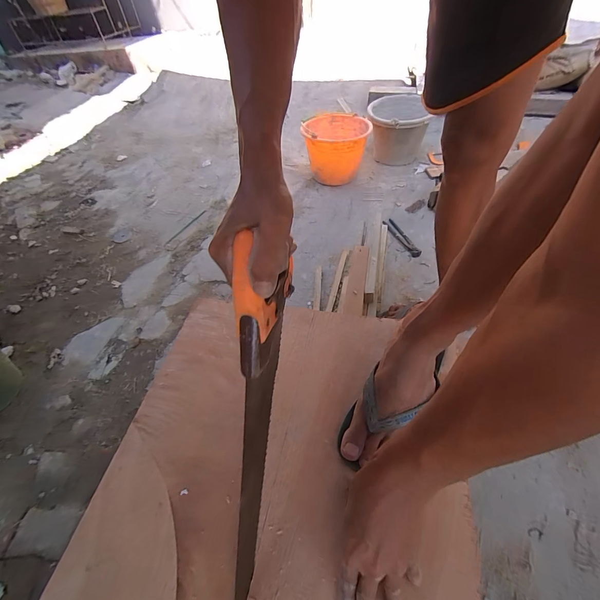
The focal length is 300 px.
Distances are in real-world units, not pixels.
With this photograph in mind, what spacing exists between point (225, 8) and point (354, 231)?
0.849m

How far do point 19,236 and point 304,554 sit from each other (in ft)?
5.425

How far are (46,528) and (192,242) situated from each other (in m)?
0.924

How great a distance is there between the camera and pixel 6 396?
2.621 feet

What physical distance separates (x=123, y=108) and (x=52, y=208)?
48.63 inches

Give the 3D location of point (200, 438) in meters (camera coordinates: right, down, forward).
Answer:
(-0.156, 0.217, 0.475)

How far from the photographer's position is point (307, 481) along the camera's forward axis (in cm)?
42.0

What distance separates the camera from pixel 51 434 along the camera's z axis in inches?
28.88

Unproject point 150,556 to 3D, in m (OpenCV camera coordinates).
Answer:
(-0.193, 0.331, 0.391)

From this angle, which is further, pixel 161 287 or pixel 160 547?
pixel 161 287

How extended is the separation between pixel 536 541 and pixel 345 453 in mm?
444

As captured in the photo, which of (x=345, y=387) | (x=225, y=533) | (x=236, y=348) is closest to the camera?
(x=225, y=533)

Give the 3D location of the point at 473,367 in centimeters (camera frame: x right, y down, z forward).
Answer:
(11.9, 4.6, 20.7)

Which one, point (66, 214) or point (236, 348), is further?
point (66, 214)

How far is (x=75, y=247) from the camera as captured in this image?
4.073 ft

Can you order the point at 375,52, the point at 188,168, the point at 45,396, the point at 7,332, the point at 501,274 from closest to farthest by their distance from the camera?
1. the point at 501,274
2. the point at 45,396
3. the point at 7,332
4. the point at 188,168
5. the point at 375,52

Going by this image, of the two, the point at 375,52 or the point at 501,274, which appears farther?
the point at 375,52

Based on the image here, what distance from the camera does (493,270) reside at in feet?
0.962

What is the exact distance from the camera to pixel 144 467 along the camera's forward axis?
1.463 feet

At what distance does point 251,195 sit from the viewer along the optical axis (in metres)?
0.282

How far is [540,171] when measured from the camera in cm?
24.3

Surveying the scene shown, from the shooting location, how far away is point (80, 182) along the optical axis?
1541 millimetres

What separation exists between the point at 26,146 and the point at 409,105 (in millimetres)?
2224
